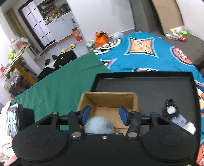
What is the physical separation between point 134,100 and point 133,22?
1.647 metres

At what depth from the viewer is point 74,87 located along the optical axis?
17.91 inches

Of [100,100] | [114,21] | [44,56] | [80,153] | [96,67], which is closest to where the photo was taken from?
[80,153]

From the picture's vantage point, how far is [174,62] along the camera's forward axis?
0.339 meters

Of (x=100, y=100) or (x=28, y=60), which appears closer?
(x=100, y=100)

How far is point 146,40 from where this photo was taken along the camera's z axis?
0.485 m

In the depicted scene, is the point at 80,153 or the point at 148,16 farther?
the point at 148,16

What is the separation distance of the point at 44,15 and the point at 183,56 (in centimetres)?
318.7

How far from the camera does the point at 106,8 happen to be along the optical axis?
109.5cm

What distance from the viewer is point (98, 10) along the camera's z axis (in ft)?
3.620

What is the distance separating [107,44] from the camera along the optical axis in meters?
0.589

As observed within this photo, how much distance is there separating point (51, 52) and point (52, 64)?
36.65 inches

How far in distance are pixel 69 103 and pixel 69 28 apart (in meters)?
2.393

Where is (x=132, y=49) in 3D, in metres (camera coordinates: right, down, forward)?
(0.154, -0.194, 0.483)

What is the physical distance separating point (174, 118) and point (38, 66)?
209.2 centimetres

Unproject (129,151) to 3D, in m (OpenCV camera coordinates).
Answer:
(0.014, 0.037, 0.041)

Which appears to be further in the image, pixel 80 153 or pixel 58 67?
pixel 58 67

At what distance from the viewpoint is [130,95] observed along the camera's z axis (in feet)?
0.743

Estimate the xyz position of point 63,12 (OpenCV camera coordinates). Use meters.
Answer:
(-1.098, -1.937, 1.822)

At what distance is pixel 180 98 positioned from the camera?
0.249 m

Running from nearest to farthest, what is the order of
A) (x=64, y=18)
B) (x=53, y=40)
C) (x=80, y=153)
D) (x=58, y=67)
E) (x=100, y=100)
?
(x=80, y=153), (x=100, y=100), (x=58, y=67), (x=64, y=18), (x=53, y=40)

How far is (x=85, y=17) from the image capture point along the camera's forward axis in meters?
1.155

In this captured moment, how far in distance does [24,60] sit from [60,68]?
1148 millimetres
